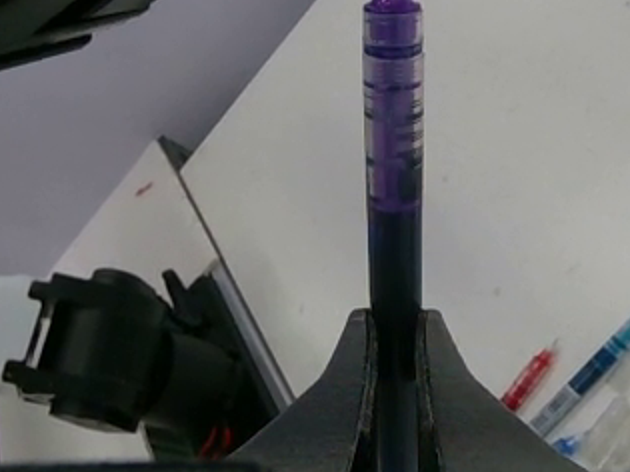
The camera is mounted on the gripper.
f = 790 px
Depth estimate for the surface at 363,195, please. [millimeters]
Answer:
Somewhere near 550 mm.
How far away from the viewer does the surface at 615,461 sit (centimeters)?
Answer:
Close to 35.7 cm.
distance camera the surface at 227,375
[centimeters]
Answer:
It's about 53.2 cm away.
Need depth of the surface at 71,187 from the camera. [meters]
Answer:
Maybe 0.761 m.
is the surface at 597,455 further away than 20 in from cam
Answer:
No
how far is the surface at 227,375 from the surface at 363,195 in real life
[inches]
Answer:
Close to 6.0 in.
